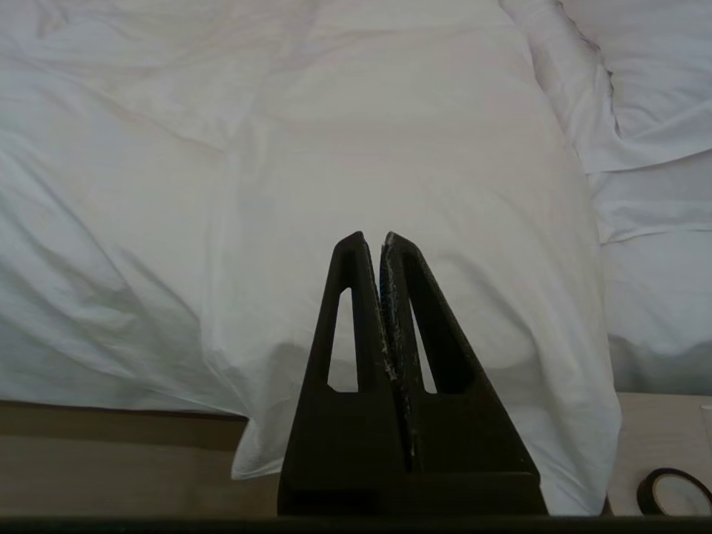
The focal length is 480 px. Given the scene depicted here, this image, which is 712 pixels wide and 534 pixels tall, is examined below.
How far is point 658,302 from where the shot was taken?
525mm

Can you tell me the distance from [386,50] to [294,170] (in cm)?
27.6

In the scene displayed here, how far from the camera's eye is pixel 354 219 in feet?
1.450

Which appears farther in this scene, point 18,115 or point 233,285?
point 18,115

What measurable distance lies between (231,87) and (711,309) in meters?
0.647

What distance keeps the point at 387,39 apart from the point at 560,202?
1.122 ft

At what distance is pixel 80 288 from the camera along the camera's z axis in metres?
0.483

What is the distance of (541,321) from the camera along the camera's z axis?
41.5cm

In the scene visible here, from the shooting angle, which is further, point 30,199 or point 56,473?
point 56,473

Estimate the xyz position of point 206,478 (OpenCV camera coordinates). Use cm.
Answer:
(-28.0, 39.5, 88.8)

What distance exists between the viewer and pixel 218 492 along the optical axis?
34.34 inches

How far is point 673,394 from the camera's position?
535mm

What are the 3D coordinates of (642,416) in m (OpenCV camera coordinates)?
(0.281, 0.147, 0.475)

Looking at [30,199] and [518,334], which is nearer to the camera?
[518,334]

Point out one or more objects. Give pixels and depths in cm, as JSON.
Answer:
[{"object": "duvet", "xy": [387, 147], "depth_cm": 49.6}]

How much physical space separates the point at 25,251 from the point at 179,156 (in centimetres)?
18.4

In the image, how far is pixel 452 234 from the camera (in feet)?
1.409

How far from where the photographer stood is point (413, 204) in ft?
1.467
